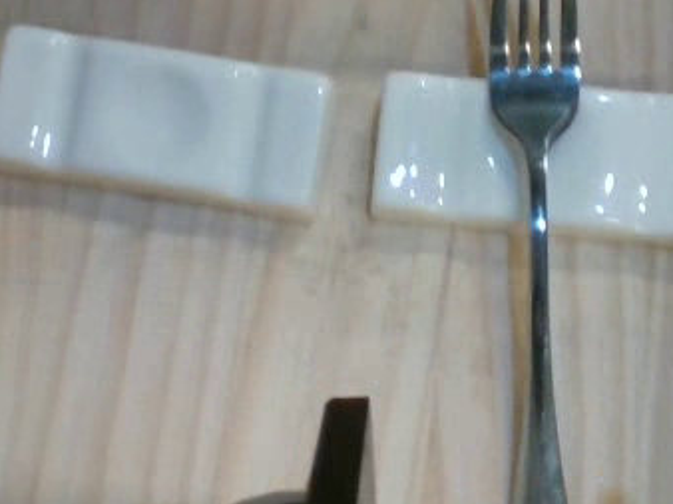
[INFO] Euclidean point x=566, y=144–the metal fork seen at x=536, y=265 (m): 0.04
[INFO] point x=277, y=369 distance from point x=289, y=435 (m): 0.02
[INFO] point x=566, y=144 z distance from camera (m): 0.35
